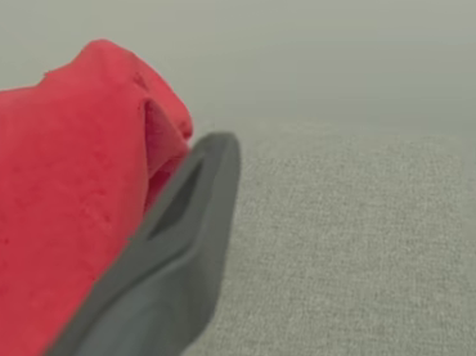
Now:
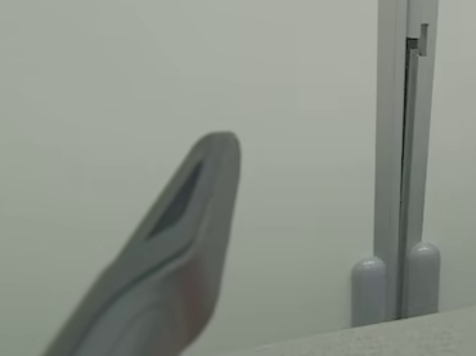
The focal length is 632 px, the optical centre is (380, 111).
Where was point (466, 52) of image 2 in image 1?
out of view
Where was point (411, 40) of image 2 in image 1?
out of view
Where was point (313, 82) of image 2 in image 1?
out of view
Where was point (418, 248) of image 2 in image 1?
out of view
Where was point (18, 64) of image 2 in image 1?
out of view
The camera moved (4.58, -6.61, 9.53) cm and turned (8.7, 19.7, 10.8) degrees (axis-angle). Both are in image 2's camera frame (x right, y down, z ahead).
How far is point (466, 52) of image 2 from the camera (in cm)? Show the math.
Match in image 1: out of view, so can't triangulate
Depth: about 65.7 cm
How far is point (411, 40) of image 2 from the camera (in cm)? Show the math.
Match in image 1: out of view, so can't triangulate
Depth: about 64.1 cm
